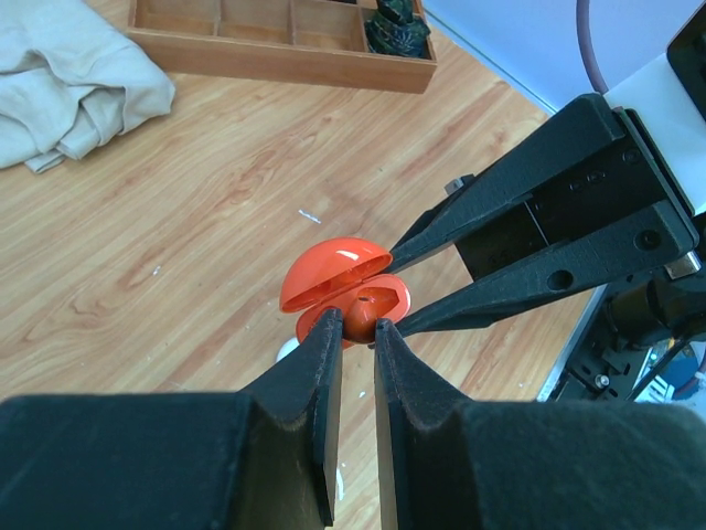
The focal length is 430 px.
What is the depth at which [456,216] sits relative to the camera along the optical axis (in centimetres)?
17.8

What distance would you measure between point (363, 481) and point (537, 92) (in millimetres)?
648

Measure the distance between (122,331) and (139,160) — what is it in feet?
0.582

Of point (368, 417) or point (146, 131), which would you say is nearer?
point (368, 417)

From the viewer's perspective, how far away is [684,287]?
0.369 metres

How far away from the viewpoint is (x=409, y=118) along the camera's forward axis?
1.786 feet

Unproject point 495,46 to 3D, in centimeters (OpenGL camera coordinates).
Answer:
(22.2, 36.2, -69.8)

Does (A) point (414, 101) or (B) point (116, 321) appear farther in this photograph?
(A) point (414, 101)

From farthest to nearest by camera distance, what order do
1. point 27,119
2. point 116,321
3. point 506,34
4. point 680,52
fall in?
point 506,34
point 27,119
point 116,321
point 680,52

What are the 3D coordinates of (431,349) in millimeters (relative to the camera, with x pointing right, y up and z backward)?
(71, -79, -425)

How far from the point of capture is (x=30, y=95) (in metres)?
0.385

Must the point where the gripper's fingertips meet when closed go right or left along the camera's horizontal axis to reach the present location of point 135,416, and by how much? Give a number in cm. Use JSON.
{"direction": "left", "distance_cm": 1.7}

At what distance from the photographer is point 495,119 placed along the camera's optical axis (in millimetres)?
584

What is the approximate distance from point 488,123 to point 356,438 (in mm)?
436

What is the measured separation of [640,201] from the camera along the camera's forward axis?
16.3 cm

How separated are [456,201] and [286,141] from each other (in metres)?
0.348

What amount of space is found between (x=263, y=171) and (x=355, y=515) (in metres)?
0.340

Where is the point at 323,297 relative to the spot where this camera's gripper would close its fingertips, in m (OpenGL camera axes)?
(-0.013, 0.008, -0.016)

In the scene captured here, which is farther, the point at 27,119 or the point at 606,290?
the point at 606,290

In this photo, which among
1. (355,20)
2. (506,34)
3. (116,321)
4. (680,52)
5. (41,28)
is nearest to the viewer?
(680,52)

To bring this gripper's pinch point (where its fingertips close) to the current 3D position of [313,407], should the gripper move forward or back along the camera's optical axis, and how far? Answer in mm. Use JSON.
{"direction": "back", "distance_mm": 77}

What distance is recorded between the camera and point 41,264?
369mm

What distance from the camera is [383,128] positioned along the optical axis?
527 mm

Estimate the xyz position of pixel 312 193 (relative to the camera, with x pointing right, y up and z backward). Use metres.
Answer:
(-0.051, 0.081, -0.464)

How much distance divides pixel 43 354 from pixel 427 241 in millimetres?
336

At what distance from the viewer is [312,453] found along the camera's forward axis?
0.069 metres

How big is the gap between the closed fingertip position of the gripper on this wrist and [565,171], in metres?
0.101
